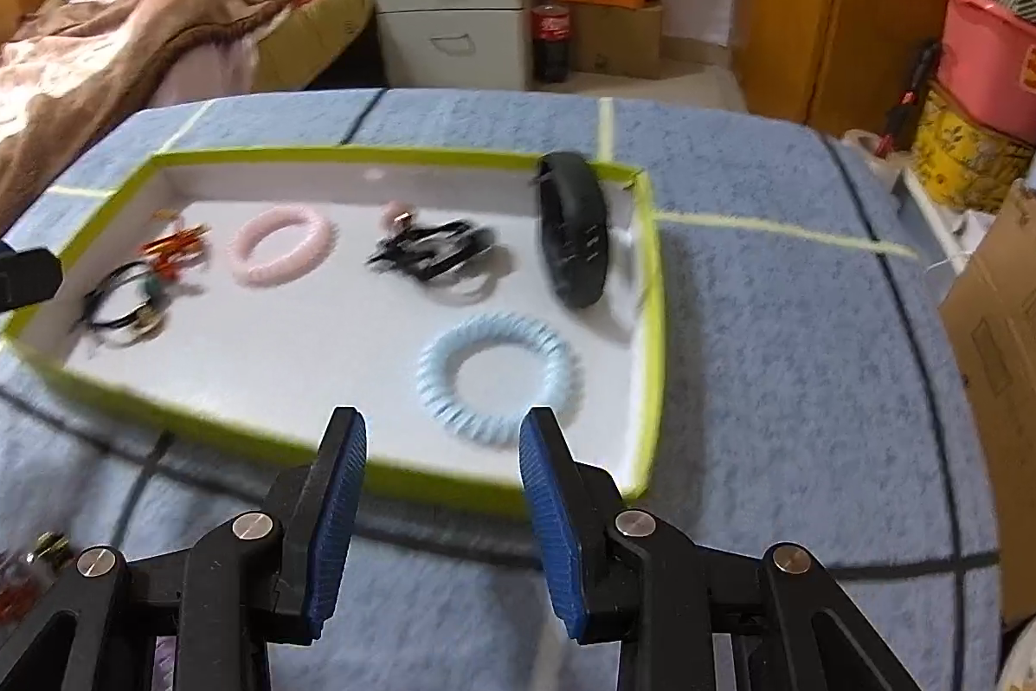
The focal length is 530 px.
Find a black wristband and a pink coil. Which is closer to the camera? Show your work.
Black wristband: pixel (574, 222), depth ~ 17.5 cm
Pink coil: pixel (310, 254), depth ~ 24.6 cm
Comparison: 17.5 < 24.6
Closer to the camera: black wristband
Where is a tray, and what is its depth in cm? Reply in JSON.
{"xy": [247, 371], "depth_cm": 20.5}
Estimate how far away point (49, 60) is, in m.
1.014
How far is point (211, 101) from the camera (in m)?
0.404
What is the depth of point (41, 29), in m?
1.340
